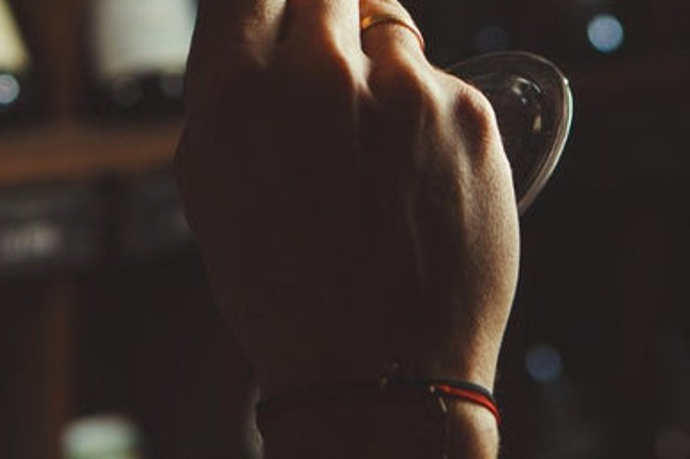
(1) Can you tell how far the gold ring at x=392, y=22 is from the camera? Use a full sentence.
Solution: The gold ring at x=392, y=22 appears at a camera distance of 0.690m.
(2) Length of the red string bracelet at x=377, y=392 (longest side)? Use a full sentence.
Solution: The longest side of the red string bracelet at x=377, y=392 is approximately 0.057m.
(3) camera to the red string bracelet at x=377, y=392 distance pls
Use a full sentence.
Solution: The camera is separated from the red string bracelet at x=377, y=392 by 0.648m.
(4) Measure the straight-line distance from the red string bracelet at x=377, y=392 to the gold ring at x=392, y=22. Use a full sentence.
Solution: The distance of the red string bracelet at x=377, y=392 from the gold ring at x=392, y=22 is about 0.099m.
